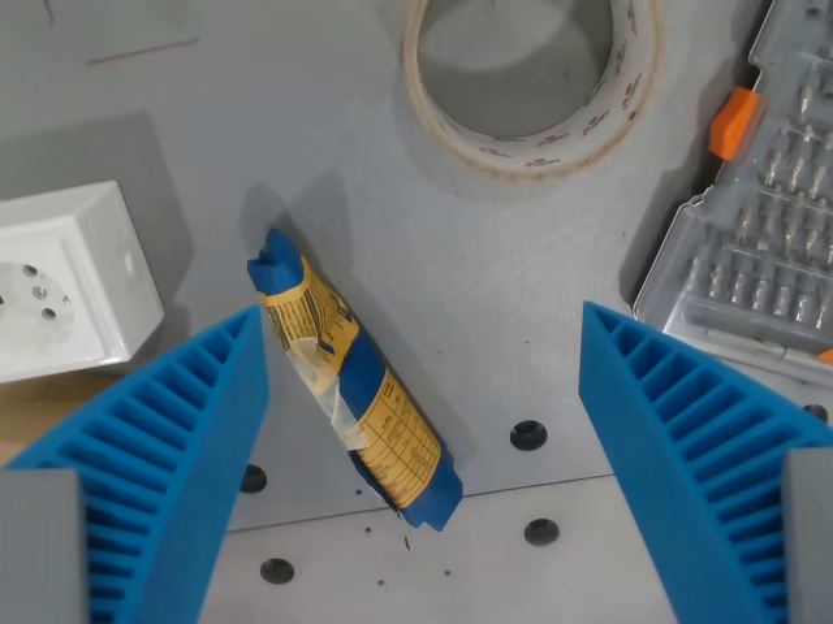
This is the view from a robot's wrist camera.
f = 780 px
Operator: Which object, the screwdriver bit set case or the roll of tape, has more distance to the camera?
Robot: the screwdriver bit set case
